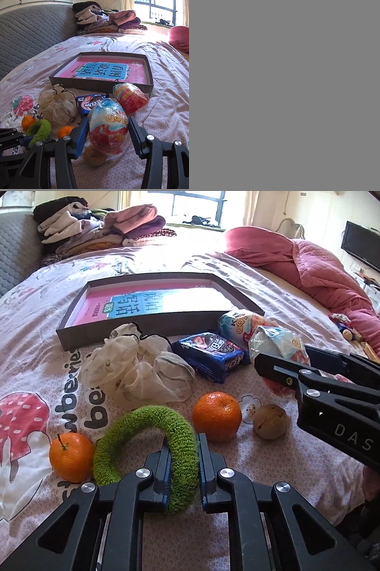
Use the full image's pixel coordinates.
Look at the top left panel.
The shallow dark box at <100, 84> is at a depth of 22.8 centimetres.
The Euclidean distance from the shallow dark box at <100, 84> to the dark blue cookie pack at <91, 103> measures 6.6 centimetres.
Comparing the dark blue cookie pack at <91, 103> and the blue-and-red snack packet at <109, 125>, the more distant object is the dark blue cookie pack.
The blue-and-red snack packet at <109, 125> is approximately 4.3 centimetres in width.
